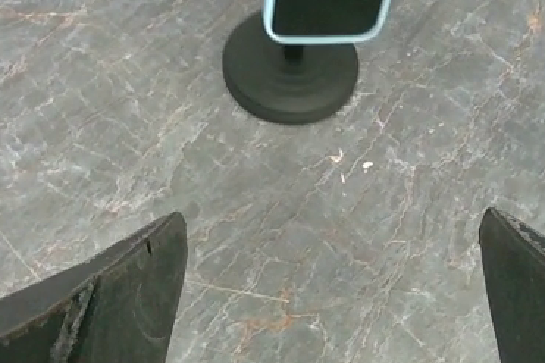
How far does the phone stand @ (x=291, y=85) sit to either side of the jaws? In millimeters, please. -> left by 37
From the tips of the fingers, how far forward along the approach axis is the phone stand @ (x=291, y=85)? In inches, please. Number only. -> 9.9
